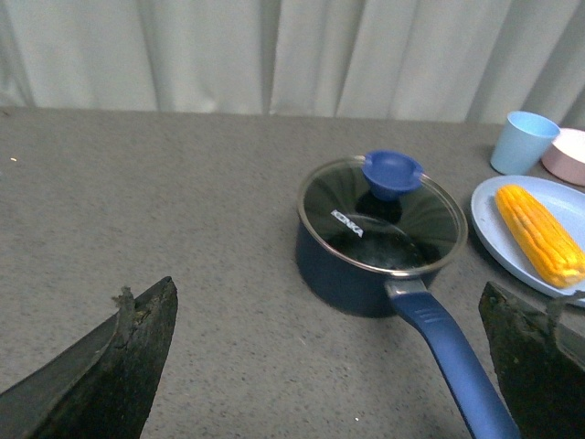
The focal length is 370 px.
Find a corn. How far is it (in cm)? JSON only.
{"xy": [549, 247], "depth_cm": 39.9}
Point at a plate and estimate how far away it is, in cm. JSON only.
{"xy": [565, 201], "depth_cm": 52.4}
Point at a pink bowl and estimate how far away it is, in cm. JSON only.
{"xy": [563, 159], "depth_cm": 57.9}
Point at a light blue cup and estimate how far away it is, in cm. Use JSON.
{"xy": [513, 155], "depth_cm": 57.2}
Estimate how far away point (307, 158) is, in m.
0.578
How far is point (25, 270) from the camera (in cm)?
38.2
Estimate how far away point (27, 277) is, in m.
0.376
